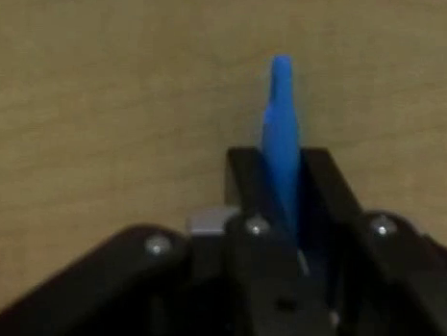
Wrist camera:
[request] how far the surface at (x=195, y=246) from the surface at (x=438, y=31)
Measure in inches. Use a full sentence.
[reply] In the real scene, the surface at (x=195, y=246) and the surface at (x=438, y=31) are separated by 3.5in, point to point.
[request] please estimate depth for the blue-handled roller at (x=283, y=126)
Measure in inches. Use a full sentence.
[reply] Looking through the camera, the blue-handled roller at (x=283, y=126) is about 6.5in away.
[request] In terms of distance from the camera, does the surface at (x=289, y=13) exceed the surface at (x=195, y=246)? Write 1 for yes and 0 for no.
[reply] 1
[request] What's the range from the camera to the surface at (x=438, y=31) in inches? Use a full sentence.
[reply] The surface at (x=438, y=31) sits 7.0in from the camera.
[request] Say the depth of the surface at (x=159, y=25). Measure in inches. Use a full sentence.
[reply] The z-distance from the camera to the surface at (x=159, y=25) is 7.0in.
